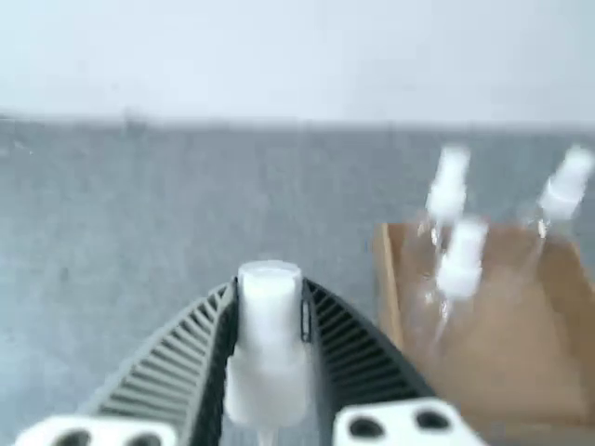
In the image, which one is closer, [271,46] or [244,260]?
[244,260]

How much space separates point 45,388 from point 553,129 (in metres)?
0.610

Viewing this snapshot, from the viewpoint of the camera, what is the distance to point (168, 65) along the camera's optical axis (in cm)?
51.1

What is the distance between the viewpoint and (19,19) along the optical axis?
46.5 cm

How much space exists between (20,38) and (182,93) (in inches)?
7.37

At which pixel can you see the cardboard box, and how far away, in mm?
[539,389], 334 mm

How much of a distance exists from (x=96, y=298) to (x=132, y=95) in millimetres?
287

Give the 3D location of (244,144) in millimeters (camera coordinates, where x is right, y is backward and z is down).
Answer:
(-64, -507, -99)

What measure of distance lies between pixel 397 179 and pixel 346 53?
0.539ft

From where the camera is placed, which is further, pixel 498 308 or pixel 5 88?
pixel 5 88

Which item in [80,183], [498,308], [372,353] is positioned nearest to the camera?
[372,353]

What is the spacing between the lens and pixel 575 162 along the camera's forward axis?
0.304m

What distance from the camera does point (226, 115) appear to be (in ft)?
1.799

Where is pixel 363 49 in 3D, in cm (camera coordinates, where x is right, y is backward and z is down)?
(7.9, -49.5, -20.8)

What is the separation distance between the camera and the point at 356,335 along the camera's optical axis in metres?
0.097

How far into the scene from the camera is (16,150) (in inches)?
19.80

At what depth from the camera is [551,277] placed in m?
0.384

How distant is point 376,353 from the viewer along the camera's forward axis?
91mm
